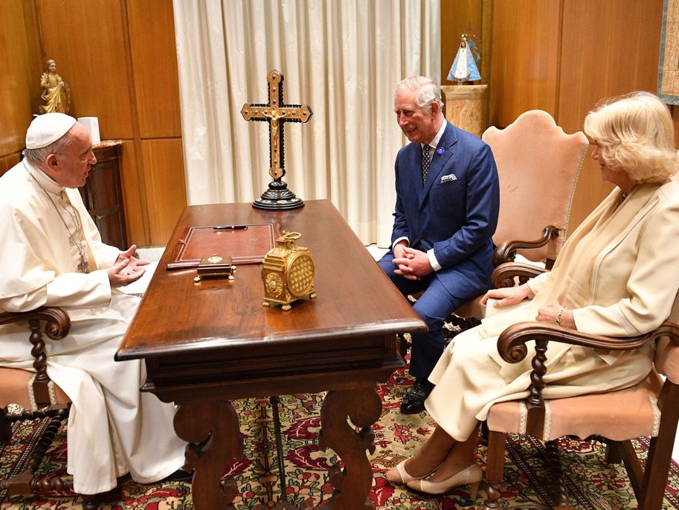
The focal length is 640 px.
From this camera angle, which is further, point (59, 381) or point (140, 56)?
point (140, 56)

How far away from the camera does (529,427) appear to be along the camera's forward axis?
2048mm

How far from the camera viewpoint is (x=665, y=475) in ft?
6.90

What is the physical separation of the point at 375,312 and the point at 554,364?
2.19 ft

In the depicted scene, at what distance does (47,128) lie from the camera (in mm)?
2385

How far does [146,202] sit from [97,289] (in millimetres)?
3538

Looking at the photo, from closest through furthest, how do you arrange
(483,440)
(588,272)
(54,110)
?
(588,272)
(483,440)
(54,110)

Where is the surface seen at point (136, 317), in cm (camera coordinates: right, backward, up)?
(-60, -189, -19)

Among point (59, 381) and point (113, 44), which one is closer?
point (59, 381)

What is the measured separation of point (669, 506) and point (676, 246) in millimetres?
1062

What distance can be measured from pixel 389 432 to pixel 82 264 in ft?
5.04

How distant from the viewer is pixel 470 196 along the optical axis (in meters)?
2.96

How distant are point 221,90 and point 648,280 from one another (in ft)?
13.7

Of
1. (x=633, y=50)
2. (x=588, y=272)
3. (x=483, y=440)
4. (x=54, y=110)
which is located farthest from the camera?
(x=54, y=110)

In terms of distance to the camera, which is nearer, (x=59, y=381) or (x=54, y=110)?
(x=59, y=381)

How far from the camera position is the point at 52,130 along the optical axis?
7.84 feet

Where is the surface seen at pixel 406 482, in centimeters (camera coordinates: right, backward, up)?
(26, -247, -87)

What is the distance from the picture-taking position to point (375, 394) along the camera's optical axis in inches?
75.9

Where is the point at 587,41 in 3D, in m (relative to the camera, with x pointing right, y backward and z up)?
(1.61, -4.21, 1.38)

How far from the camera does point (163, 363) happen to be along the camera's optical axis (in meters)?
1.75

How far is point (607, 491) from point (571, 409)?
684 mm

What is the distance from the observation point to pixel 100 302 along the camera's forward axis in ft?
7.73

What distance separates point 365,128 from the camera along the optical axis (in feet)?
18.7
